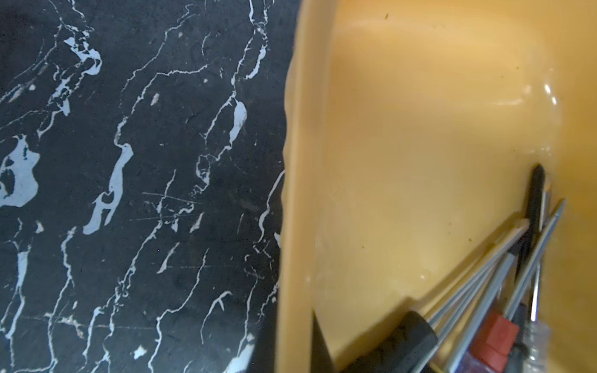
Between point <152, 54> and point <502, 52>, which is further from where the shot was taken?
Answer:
Point <152, 54>.
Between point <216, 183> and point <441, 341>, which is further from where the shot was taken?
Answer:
Point <216, 183>.
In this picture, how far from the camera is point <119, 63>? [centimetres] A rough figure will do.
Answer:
Close to 18 centimetres.
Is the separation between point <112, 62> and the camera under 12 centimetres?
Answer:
No
